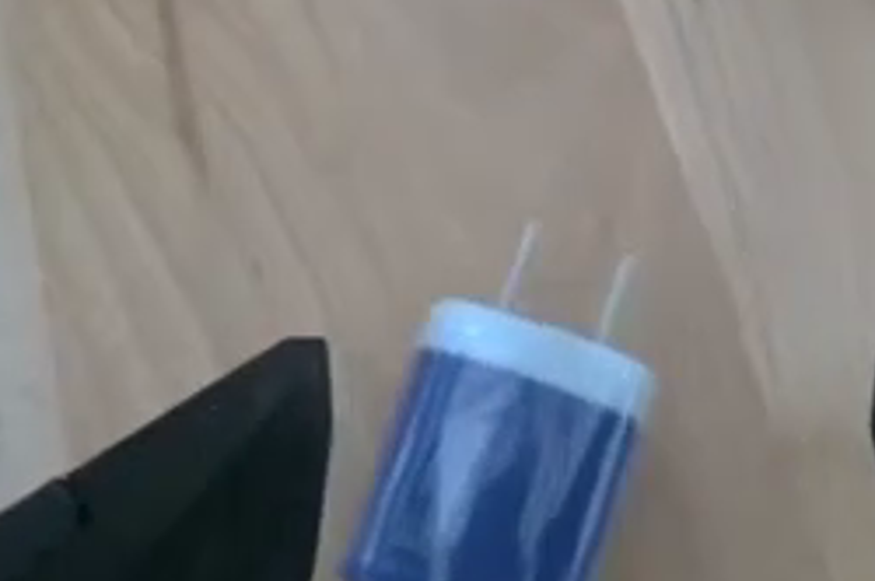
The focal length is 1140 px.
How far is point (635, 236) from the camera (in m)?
0.16
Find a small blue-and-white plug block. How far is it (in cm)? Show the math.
Position in the image: (505, 467)
Edges: (400, 396), (628, 475)
Span in pixels = sqrt((628 - 400)**2 + (475 - 396)**2) = 241 px
Physical span ~ 2.7 cm
Depth = focal length * physical span / span in pixels = 1140 * 2.7 / 241 = 12.8 cm
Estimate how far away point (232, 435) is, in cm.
8.3
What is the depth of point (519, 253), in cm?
16.3
